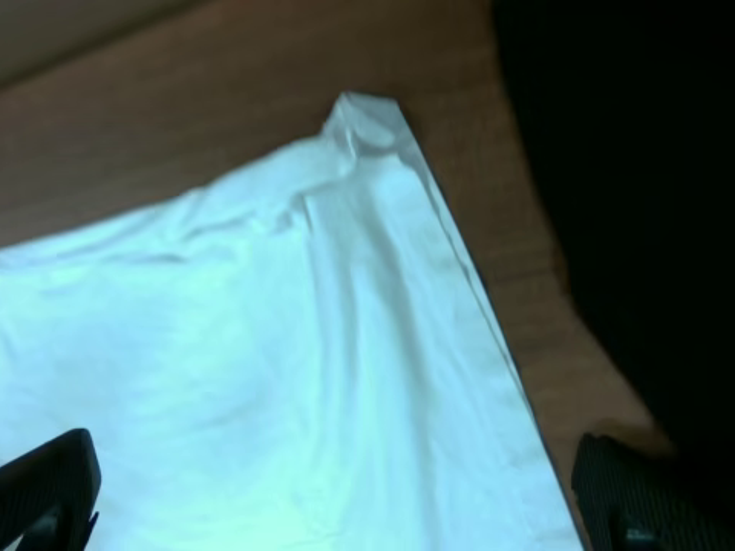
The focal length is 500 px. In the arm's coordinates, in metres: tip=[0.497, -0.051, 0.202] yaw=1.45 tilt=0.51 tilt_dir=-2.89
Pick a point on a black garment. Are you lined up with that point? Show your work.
Black garment: pixel (676, 94)
Where the gripper would land: (416, 345)
Offset right in the picture: about 0.144 m
Offset up in the picture: about 0.144 m
Picture right, in the arm's axes = (cos(yaw), sin(yaw)) = (cos(1.45), sin(1.45)) = (0.121, 0.993)
Picture up, in the arm's axes = (-sin(yaw), cos(yaw)) = (-0.993, 0.121)
Move = offset right * picture right + offset up * picture up = 0.144 * (0.121, 0.993) + 0.144 * (-0.993, 0.121) = (-0.126, 0.160) m
New position = tip + move = (0.497, -0.051) + (-0.126, 0.160) = (0.371, 0.109) m
Length of the move = sqrt((-0.126)^2 + 0.160^2) = 0.204 m
Lined up (within 0.02 m)? 0.204 >= 0.02, so no
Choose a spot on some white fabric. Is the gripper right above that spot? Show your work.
White fabric: pixel (250, 328)
Where the gripper would land: (416, 345)
Offset right in the picture: about -0.110 m
Offset up in the picture: about 0.008 m
Picture right, in the arm's axes = (cos(yaw), sin(yaw)) = (cos(1.45), sin(1.45)) = (0.121, 0.993)
Picture up, in the arm's axes = (-sin(yaw), cos(yaw)) = (-0.993, 0.121)
Move = offset right * picture right + offset up * picture up = -0.110 * (0.121, 0.993) + 0.008 * (-0.993, 0.121) = (-0.021, -0.108) m
New position = tip + move = (0.497, -0.051) + (-0.021, -0.108) = (0.476, -0.159) m
Length of the move = sqrt((-0.021)^2 + (-0.108)^2) = 0.110 m
Lined up (within 0.02 m)? 0.110 >= 0.02, so no
